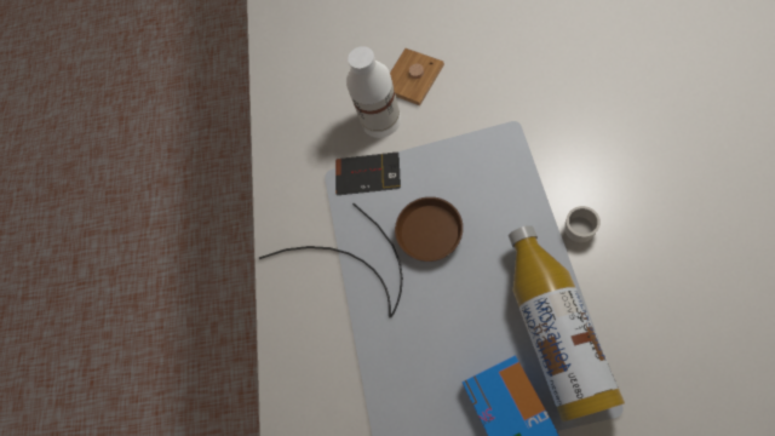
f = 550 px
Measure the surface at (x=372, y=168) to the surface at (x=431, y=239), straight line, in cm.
Roughly 13 centimetres

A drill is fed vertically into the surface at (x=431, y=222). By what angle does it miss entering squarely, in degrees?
Roughly 0°

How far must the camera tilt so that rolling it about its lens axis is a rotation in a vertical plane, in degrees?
Roughly 66°

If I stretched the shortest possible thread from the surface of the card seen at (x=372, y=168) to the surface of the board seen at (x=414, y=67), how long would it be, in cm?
Roughly 8 centimetres

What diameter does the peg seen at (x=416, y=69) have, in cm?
Roughly 2 centimetres

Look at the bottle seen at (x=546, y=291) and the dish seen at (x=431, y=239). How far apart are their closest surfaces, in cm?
Roughly 5 centimetres

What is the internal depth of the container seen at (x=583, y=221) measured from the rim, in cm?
Roughly 2 centimetres

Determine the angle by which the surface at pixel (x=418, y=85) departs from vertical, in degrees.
Roughly 89°

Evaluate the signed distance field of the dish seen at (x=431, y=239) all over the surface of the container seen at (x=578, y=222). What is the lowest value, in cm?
Roughly 12 centimetres

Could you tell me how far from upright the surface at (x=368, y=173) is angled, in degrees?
Roughly 90°

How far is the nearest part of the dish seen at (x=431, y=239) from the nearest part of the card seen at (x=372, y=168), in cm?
Roughly 3 centimetres

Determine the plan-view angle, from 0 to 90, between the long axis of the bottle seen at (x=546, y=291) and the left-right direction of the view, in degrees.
Roughly 75°

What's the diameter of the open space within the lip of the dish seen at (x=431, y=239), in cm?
Roughly 8 centimetres

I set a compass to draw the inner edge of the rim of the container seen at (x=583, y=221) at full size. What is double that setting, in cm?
Roughly 3 centimetres

